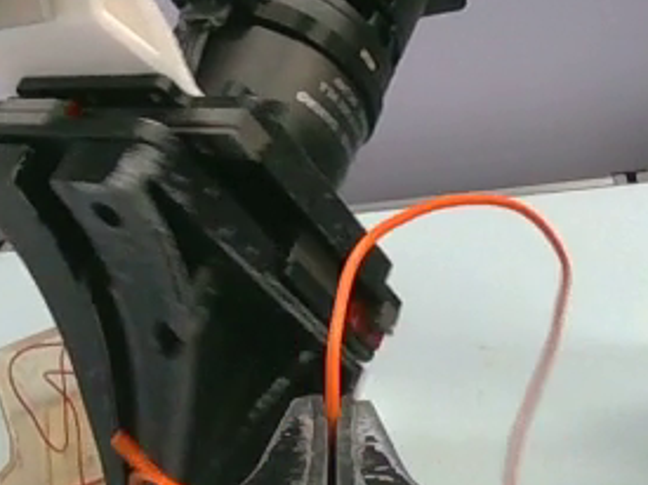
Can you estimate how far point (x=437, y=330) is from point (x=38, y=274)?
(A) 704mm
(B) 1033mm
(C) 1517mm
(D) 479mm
(D) 479mm

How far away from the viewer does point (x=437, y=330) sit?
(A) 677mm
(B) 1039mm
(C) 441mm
(A) 677mm

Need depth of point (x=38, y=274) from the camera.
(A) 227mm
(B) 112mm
(A) 227mm

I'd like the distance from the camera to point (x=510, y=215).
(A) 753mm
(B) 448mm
(A) 753mm

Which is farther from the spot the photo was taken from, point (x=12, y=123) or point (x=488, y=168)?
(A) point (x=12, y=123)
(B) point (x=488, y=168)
(B) point (x=488, y=168)

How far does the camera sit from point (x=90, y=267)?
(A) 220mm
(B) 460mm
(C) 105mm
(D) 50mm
(A) 220mm

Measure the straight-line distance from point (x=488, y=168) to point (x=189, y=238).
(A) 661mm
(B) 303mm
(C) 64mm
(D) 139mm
(A) 661mm

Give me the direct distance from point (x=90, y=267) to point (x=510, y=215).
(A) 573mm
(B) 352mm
(A) 573mm

